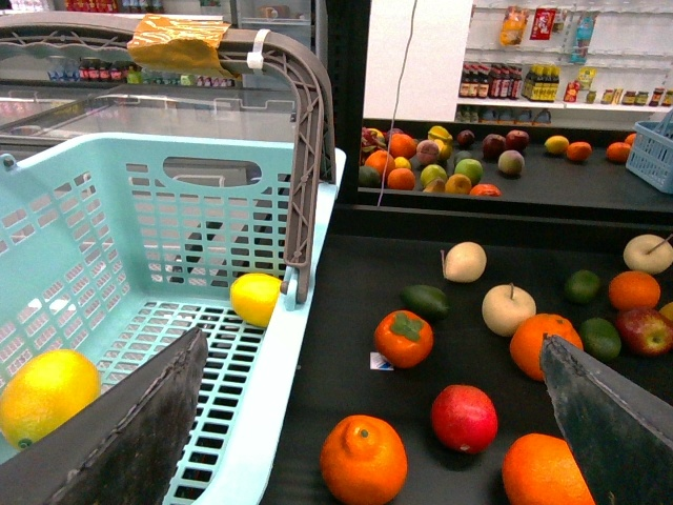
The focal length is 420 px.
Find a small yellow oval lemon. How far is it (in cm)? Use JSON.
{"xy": [255, 300], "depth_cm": 44.1}
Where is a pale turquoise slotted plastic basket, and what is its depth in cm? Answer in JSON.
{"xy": [127, 233], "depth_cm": 47.3}
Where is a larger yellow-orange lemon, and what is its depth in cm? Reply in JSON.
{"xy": [45, 395], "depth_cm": 30.7}
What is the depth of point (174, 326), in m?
0.458
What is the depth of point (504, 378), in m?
0.621
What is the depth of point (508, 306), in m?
0.679
